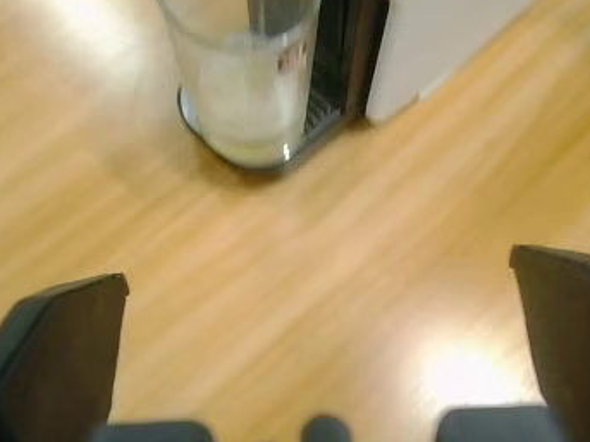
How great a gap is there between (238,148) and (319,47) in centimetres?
7.0

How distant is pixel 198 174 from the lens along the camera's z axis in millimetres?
328

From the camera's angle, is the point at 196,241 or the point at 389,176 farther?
the point at 389,176

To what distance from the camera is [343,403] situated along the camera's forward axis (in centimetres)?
26.8

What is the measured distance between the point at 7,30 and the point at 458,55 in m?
0.299

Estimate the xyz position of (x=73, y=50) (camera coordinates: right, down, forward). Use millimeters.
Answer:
(-145, -109, 364)

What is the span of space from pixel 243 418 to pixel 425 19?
0.769ft

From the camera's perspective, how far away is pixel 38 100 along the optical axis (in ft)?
1.134

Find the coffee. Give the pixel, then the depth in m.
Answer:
[245, 100], 0.263 m

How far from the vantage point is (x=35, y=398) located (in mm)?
81

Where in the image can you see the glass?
[243, 49]

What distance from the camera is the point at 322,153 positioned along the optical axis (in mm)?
340

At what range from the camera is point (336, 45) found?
0.288 metres

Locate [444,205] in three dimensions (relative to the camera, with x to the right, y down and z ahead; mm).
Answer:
(95, -9, 327)

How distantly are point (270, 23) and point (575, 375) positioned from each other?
0.259 metres

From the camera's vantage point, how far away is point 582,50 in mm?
389

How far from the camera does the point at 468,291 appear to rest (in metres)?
0.301

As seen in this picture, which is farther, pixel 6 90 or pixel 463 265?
pixel 6 90
